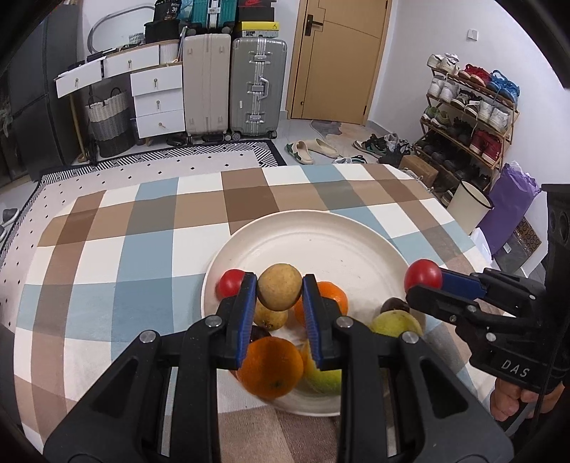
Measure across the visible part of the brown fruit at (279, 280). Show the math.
True size ~ 2.6 cm
Edges: (279, 263), (279, 311)
Apparent size = 311 - 263 = 48 px
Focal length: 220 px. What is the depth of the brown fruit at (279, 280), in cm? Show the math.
Distance from the camera = focal length * true size / apparent size = 220 * 2.6 / 48 = 11.9 cm
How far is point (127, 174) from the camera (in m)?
1.368
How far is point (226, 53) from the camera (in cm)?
133.5
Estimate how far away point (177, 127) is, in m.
1.671
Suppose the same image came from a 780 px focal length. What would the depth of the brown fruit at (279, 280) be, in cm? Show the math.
Distance from the camera = focal length * true size / apparent size = 780 * 2.6 / 48 = 42.2 cm
